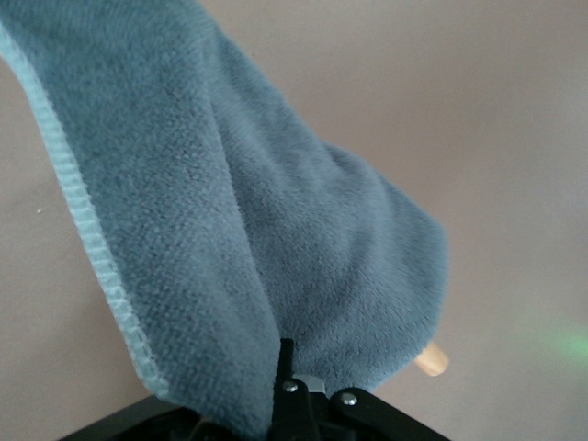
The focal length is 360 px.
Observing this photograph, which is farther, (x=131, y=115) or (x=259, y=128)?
(x=259, y=128)

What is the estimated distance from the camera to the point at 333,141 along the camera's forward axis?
0.305m

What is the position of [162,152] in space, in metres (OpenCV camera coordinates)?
(-0.044, -0.023, 0.115)

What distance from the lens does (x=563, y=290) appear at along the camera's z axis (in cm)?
42.3

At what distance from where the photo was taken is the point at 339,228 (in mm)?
199

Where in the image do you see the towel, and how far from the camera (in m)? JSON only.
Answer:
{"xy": [231, 211], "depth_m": 0.127}

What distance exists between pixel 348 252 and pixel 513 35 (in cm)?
39.5

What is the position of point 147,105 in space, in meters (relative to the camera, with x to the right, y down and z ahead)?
(-0.050, -0.040, 0.119)

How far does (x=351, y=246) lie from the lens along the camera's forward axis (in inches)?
7.80

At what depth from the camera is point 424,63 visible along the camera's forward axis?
1.164 ft

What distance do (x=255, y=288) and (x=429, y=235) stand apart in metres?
0.138

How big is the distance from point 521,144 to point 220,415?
446mm

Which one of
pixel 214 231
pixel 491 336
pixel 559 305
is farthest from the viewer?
pixel 559 305

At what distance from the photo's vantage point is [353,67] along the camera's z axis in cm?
32.0

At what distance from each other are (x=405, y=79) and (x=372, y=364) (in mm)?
278

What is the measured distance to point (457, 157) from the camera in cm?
36.5

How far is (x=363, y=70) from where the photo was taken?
324 mm

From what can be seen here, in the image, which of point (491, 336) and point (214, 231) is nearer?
point (214, 231)
